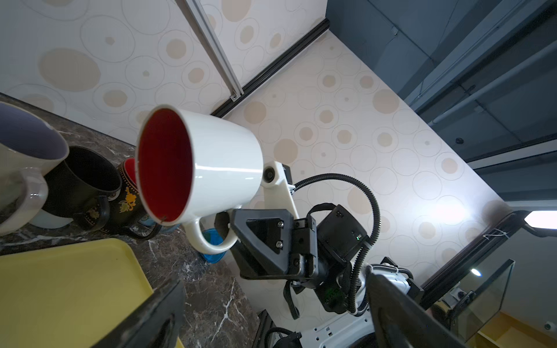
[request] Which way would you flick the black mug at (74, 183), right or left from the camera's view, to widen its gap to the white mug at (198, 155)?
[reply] left
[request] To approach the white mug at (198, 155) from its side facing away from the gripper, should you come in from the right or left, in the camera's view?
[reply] left
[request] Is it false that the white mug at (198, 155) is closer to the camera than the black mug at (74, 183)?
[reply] no
